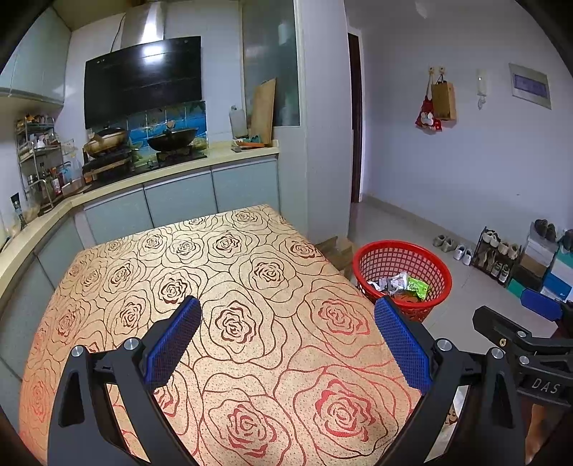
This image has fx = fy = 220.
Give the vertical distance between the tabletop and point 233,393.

0.0 inches

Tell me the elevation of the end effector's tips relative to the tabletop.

5.7 inches

